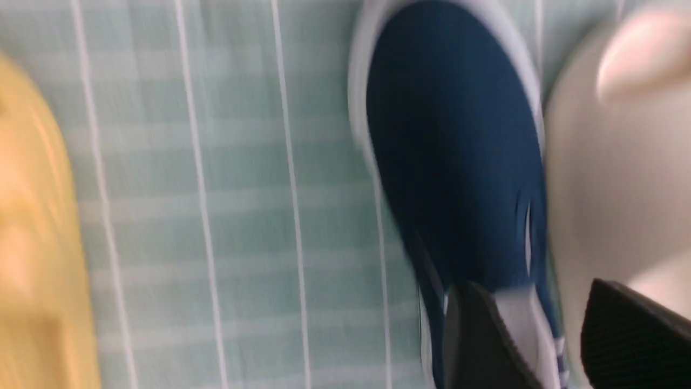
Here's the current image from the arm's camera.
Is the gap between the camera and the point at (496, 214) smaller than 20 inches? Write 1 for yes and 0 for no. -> 1
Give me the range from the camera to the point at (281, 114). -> about 10 inches
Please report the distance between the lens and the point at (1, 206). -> about 8 inches
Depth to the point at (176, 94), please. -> about 10 inches
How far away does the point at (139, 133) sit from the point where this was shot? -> about 10 inches
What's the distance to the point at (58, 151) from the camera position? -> about 9 inches
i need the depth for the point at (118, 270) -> about 10 inches
